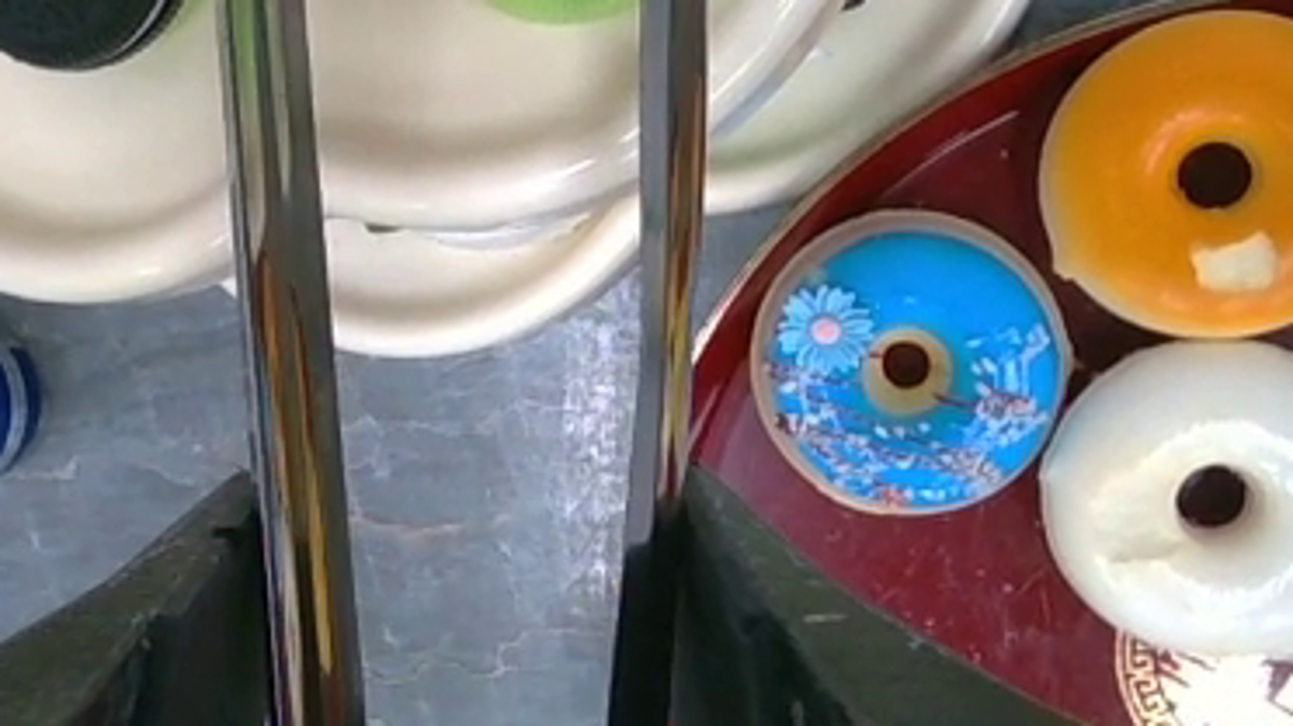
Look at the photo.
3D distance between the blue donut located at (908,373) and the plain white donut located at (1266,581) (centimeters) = 8
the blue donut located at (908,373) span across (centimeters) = 7
